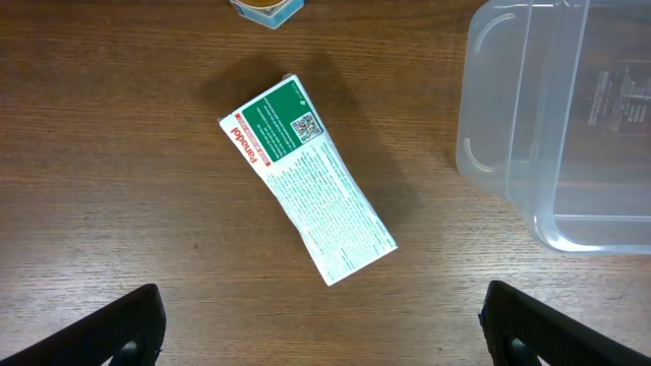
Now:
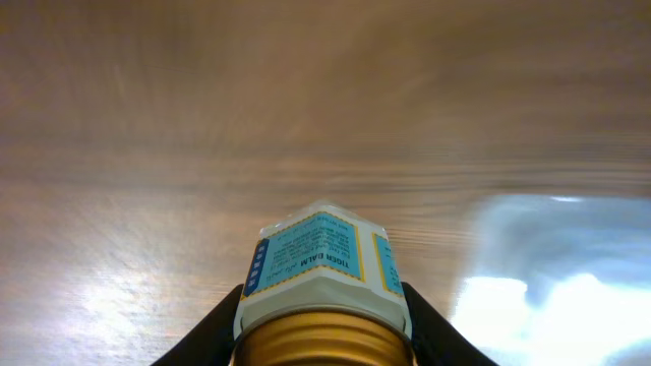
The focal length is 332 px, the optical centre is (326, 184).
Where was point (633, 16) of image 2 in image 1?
out of view
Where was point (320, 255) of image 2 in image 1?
moved
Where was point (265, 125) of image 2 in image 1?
out of view
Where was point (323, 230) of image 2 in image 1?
moved
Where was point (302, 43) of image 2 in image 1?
out of view
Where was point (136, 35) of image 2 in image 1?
out of view
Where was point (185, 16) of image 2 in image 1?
out of view
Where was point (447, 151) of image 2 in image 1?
out of view
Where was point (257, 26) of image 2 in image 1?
out of view
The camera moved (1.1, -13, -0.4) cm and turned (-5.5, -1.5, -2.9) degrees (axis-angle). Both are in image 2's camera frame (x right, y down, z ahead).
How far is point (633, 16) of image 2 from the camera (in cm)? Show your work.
In image 1: out of view, so can't triangulate
Estimated depth: about 16.9 cm
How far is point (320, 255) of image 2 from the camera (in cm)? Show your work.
In image 1: it moved, so can't triangulate
Estimated depth: about 7.7 cm
